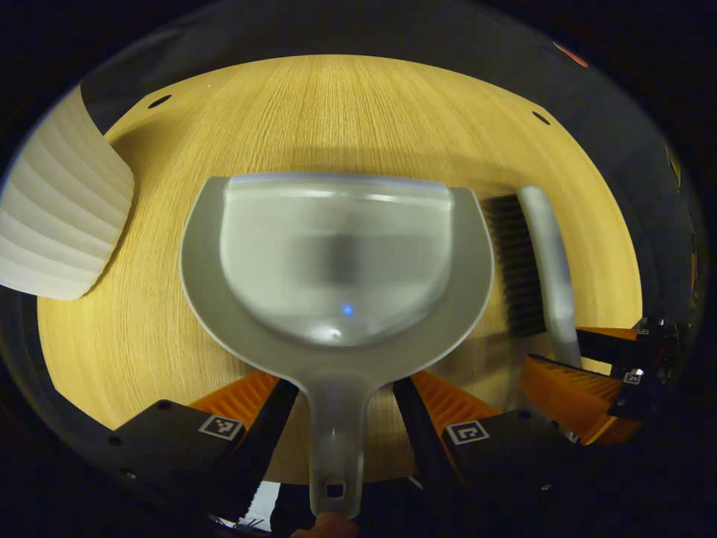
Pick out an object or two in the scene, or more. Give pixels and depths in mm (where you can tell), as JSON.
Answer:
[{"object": "grey dustpan", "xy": [334, 254], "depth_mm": 144}, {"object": "wooden desktop", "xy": [331, 112]}, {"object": "white ribbed bin", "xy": [61, 217]}, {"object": "small grey broom", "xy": [536, 254]}]

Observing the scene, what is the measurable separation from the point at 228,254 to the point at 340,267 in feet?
0.24

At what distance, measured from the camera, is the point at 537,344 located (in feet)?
0.55

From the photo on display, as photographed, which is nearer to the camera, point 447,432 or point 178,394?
point 447,432

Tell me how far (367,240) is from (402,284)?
37 mm

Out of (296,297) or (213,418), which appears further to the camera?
(296,297)

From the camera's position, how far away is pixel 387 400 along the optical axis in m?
0.14

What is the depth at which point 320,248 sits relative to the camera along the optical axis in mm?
143

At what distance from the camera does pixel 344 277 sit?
14.3cm

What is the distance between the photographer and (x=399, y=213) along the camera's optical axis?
0.15m

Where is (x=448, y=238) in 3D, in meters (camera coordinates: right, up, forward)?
(0.061, 0.023, 0.152)

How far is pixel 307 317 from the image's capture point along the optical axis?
136 millimetres

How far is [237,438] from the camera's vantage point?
0.179ft

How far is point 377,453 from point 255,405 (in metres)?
0.12

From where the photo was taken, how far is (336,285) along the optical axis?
0.466 feet

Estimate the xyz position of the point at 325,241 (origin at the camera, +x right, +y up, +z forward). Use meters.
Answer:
(-0.020, 0.019, 0.144)

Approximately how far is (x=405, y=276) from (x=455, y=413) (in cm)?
9.5
